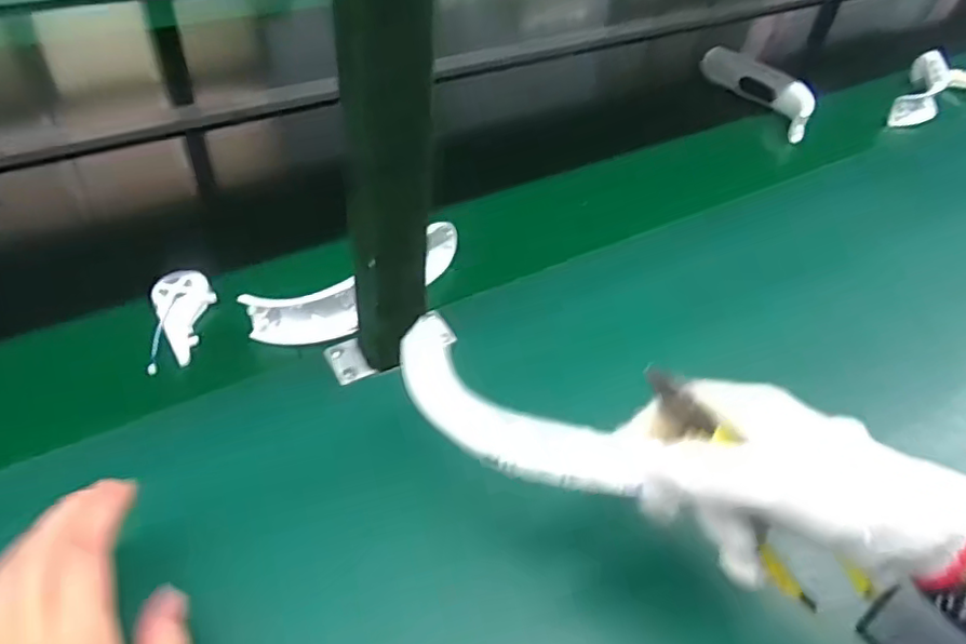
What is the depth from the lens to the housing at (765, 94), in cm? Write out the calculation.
Opposite edges: (708, 50), (806, 125)
True span across the view ≈ 17.3 cm
Span in pixels = √((806 − 708)² + (125 − 50)²) = 123 px
Focal length ≈ 640 px
Distance = focal length × true span / span in pixels = 640 × 17.3 / 123 = 90.0 cm
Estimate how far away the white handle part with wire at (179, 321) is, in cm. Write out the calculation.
Opposite edges: (185, 269), (180, 368)
True span across the view ≈ 8.2 cm
Span in pixels = √((185 − 180)² + (368 − 269)²) = 99 px
Distance = focal length × true span / span in pixels = 640 × 8.2 / 99 = 53.0 cm
